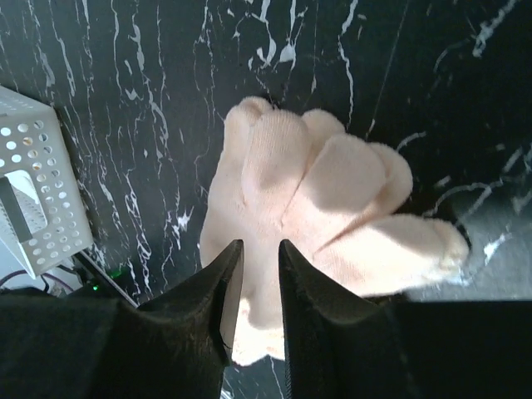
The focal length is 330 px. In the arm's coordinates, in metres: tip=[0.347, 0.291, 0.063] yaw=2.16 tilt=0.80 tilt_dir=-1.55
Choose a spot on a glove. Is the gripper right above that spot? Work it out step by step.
Glove: pixel (298, 180)
Where the gripper would land: (301, 220)
Error right in the image ≈ -0.004 m
Error up in the image ≈ 0.021 m
Image right, in the arm's axes = (cos(yaw), sin(yaw)) = (cos(2.16), sin(2.16)) = (-0.556, 0.831)
Image up, in the arm's axes = (-sin(yaw), cos(yaw)) = (-0.831, -0.556)
Move = error right × image right + error up × image up = -0.004 × (-0.556, 0.831) + 0.021 × (-0.831, -0.556) = (-0.015, -0.015) m
Goal = tip + move = (0.347, 0.291) + (-0.015, -0.015) = (0.332, 0.276) m
Length of the move = √((-0.015)² + (-0.015)²) = 0.021 m
Lined up (within 0.02 m)? 0.021 ≥ 0.02, so no
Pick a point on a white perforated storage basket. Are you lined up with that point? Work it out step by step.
White perforated storage basket: pixel (45, 229)
Where the gripper would land: (301, 220)
Error right in the image ≈ -0.340 m
Error up in the image ≈ -0.122 m
Image right, in the arm's axes = (cos(yaw), sin(yaw)) = (cos(2.16), sin(2.16)) = (-0.556, 0.831)
Image up, in the arm's axes = (-sin(yaw), cos(yaw)) = (-0.831, -0.556)
Move = error right × image right + error up × image up = -0.340 × (-0.556, 0.831) + (-0.122) × (-0.831, -0.556) = (0.290, -0.215) m
Goal = tip + move = (0.347, 0.291) + (0.290, -0.215) = (0.637, 0.076) m
Length of the move = √(0.290² + (-0.215)²) = 0.361 m
Lined up (within 0.02 m)? 0.361 ≥ 0.02, so no
